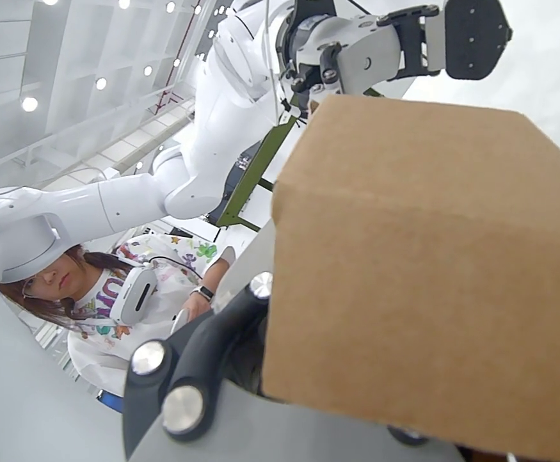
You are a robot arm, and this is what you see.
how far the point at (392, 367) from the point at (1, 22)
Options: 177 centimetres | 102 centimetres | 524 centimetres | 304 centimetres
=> 524 centimetres
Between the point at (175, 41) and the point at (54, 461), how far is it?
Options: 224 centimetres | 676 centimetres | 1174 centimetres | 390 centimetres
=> 676 centimetres
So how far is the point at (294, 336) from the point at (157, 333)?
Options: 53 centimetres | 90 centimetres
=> 90 centimetres
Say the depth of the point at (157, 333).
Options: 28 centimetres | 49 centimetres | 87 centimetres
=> 87 centimetres
